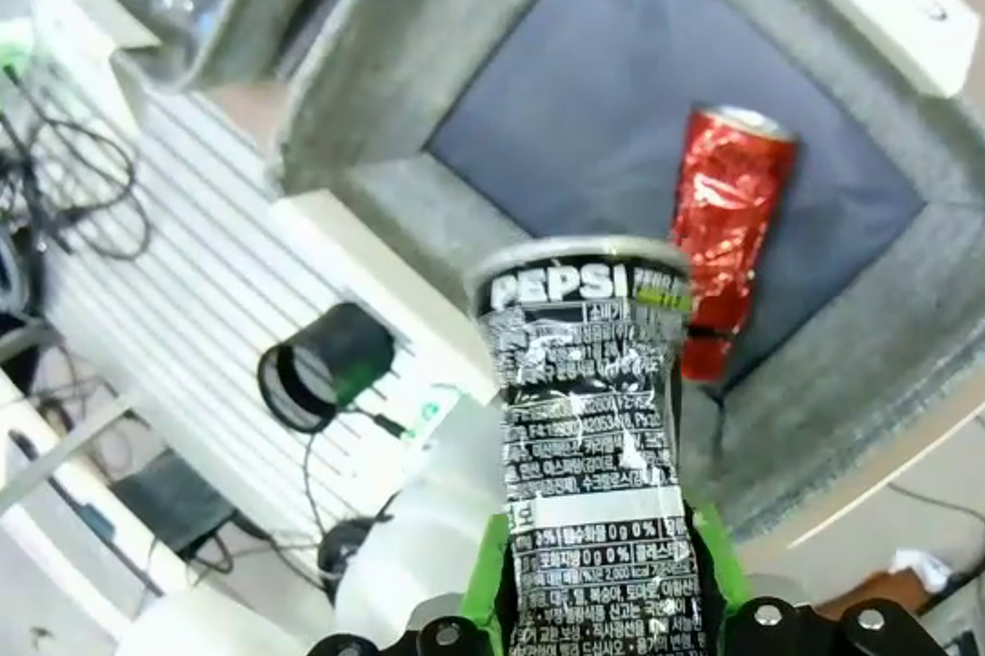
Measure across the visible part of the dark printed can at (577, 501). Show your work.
Actual span ≈ 3.3 cm
Edges: (509, 505), (680, 496)
Span in pixels = √((680 - 509)² + (505 - 496)²) = 171 px
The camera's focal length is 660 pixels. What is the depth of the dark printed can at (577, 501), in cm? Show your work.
Distance = focal length · actual span / span in pixels = 660 · 3.3 / 171 = 12.7 cm
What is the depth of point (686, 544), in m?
0.123
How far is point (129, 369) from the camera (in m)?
0.590
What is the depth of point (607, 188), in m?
0.341
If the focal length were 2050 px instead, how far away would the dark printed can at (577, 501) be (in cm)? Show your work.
Distance = focal length · actual span / span in pixels = 2050 · 3.3 / 171 = 39.6 cm
